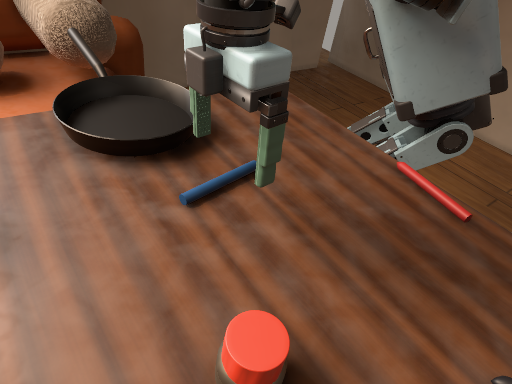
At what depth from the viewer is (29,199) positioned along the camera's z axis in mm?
453

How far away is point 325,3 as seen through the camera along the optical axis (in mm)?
3004

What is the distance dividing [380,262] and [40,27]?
3.776ft

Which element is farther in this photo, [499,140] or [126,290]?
[499,140]

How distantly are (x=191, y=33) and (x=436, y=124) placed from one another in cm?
83.6

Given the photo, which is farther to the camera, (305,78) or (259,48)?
(305,78)

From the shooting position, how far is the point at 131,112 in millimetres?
646

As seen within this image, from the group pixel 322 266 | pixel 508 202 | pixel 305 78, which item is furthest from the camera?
pixel 305 78

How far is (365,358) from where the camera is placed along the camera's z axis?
0.35m

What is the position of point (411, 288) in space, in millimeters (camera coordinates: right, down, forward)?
(182, 113, 429)

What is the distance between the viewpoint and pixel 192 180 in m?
0.53

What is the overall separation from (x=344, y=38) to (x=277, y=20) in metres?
3.30

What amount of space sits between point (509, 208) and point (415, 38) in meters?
1.66

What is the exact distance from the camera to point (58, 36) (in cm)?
104.9

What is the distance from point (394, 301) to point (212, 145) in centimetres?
36.2

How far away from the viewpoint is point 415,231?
51.0 centimetres

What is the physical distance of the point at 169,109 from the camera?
2.211 ft

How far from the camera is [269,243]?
453mm

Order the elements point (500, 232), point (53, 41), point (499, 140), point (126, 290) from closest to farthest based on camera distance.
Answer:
point (126, 290) < point (500, 232) < point (53, 41) < point (499, 140)

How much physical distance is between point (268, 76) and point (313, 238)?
231 mm

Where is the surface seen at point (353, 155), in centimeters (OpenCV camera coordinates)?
(17.3, -6.5, 64.8)

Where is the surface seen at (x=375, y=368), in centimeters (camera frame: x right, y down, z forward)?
(11.3, 16.7, 34.6)

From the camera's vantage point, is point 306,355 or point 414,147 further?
point 414,147
